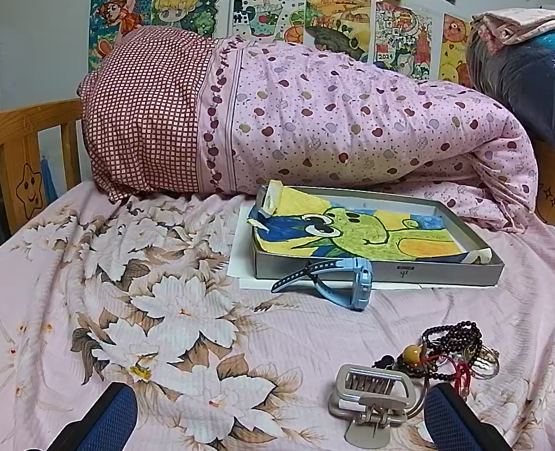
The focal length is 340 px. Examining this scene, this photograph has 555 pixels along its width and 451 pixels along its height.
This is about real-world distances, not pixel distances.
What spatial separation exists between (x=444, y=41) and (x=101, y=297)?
153.3 cm

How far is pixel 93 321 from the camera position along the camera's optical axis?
11.65 inches

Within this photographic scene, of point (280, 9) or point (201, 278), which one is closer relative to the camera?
point (201, 278)

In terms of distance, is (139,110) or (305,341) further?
(139,110)

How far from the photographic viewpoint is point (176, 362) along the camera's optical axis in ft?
0.860

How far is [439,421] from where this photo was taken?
8.6cm

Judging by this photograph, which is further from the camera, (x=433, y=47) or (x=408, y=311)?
(x=433, y=47)

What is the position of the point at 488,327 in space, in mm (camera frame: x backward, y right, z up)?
(-325, 243, -106)

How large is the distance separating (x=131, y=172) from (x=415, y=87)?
575 millimetres

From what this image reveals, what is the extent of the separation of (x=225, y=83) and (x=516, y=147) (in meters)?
0.567

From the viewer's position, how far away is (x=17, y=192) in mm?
459

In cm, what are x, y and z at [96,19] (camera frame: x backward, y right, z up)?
(-101.0, -67.1, 82.9)

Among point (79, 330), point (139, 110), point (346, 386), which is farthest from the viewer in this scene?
point (139, 110)

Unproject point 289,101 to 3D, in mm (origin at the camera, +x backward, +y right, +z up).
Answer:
(-593, 21, 226)

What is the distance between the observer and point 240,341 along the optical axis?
293 millimetres

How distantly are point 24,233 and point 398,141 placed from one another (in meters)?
0.612

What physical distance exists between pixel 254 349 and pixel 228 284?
0.114 m

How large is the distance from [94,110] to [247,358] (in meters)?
0.565

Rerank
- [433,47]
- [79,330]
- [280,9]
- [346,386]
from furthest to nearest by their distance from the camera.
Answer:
[433,47] > [280,9] > [79,330] > [346,386]

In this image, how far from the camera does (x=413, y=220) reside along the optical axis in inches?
23.22

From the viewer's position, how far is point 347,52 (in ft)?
3.925

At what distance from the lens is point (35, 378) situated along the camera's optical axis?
0.702 feet

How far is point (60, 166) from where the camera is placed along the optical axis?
1.237 m
